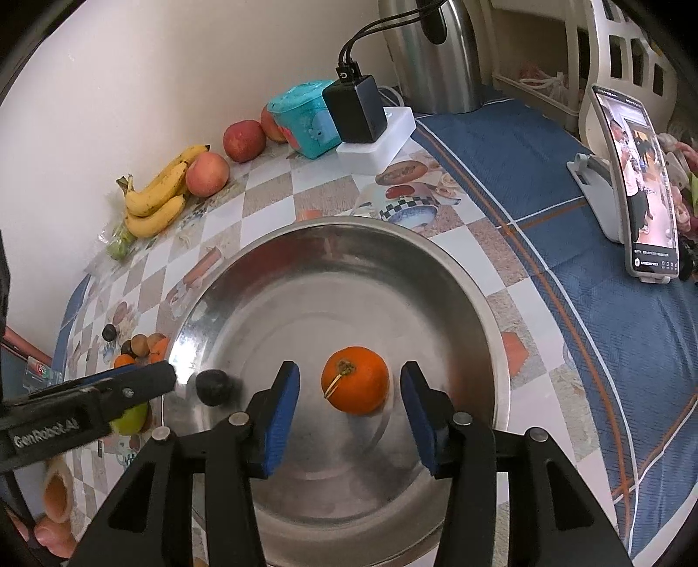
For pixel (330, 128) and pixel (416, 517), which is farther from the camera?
Pixel (330, 128)
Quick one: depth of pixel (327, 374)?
~13.7 cm
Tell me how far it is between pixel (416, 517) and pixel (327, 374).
~9.2 cm
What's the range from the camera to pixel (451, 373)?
~13.8 cm
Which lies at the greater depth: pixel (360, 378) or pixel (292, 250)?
Pixel (292, 250)
